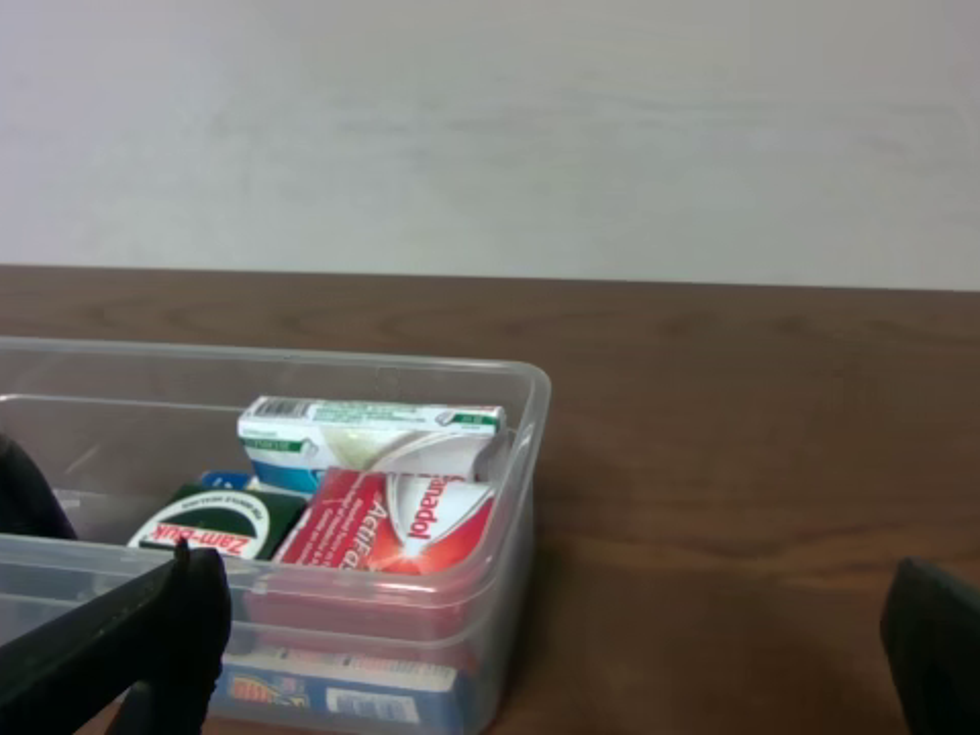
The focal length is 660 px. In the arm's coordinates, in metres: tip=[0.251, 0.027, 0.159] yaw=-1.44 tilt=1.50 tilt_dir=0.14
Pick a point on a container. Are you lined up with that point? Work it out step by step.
Container: pixel (119, 409)
Going straight down, the gripper lands: below the image
Error right in the image ≈ -0.236 m
Error up in the image ≈ 0.219 m
Image right, in the arm's axes = (cos(yaw), sin(yaw)) = (cos(-1.44), sin(-1.44)) = (0.130, -0.991)
Image up, in the arm's axes = (-sin(yaw), cos(yaw)) = (0.991, 0.130)
Move = error right · image right + error up · image up = -0.236 · (0.130, -0.991) + 0.219 · (0.991, 0.130) = (0.186, 0.262) m
Goal = tip + move = (0.251, 0.027) + (0.186, 0.262) = (0.437, 0.289) m
Length of the move = √(0.186² + 0.262²) = 0.321 m
Lined up (within 0.02 m)? 0.321 ≥ 0.02, so no
